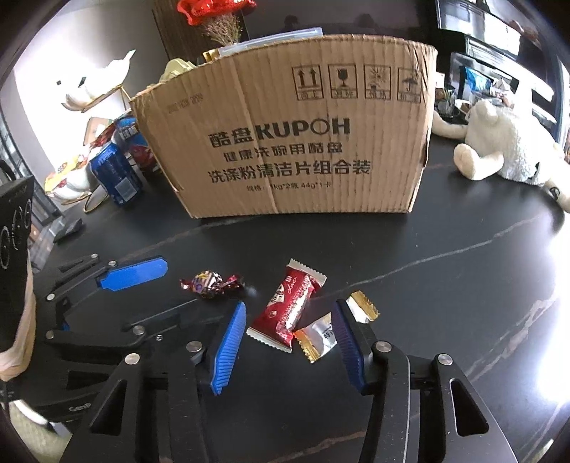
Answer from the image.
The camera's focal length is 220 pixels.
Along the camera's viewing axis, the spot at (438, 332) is 12.5 cm out.
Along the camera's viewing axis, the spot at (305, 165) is 16.1 cm out.
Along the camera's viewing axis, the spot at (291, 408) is 11.7 cm out.
